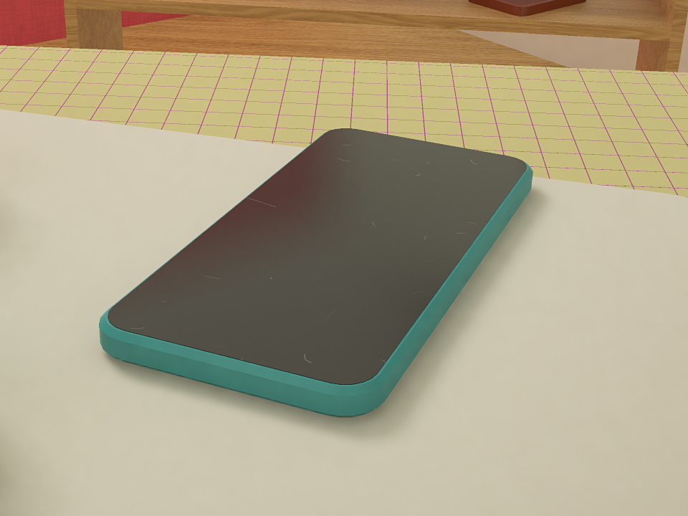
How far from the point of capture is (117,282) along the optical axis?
0.305m

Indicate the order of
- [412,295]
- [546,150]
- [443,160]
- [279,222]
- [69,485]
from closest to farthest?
[69,485] < [412,295] < [279,222] < [443,160] < [546,150]

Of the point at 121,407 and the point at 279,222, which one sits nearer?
the point at 121,407

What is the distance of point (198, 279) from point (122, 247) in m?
0.042

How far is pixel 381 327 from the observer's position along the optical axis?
27.3 centimetres

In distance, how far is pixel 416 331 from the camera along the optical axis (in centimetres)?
27.4

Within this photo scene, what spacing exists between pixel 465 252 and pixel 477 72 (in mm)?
179

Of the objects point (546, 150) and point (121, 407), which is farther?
point (546, 150)

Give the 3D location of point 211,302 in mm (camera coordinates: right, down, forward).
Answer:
(-31, 11, 281)

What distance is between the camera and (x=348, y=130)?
38.5 centimetres

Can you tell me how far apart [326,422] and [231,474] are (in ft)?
0.086

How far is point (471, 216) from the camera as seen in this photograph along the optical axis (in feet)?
1.079

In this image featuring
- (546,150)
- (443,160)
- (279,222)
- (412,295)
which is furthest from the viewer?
(546,150)

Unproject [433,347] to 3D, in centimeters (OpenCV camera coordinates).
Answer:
(2.1, 2.1, 28.2)

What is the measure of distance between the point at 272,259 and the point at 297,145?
10.1cm

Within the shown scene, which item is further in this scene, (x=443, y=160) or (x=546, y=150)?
(x=546, y=150)

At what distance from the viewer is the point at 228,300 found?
28.2 centimetres

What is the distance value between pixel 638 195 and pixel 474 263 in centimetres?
8.1

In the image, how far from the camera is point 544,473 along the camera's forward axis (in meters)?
0.239

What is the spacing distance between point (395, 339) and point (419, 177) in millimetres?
94

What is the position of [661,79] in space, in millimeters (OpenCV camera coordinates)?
(126, -71, 471)

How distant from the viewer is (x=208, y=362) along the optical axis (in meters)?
0.260

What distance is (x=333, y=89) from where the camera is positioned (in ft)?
1.467
